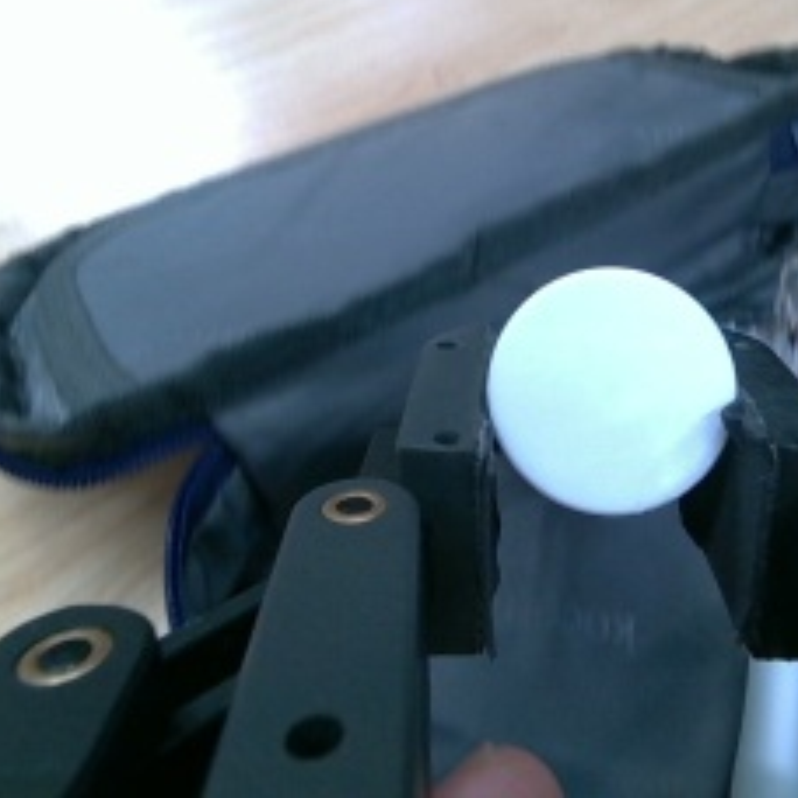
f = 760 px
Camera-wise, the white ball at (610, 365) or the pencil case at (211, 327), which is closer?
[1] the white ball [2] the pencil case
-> 1
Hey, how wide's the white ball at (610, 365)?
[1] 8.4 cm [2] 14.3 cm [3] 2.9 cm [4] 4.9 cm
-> 3
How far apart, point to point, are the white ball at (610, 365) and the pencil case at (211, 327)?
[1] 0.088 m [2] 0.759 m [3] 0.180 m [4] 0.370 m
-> 1
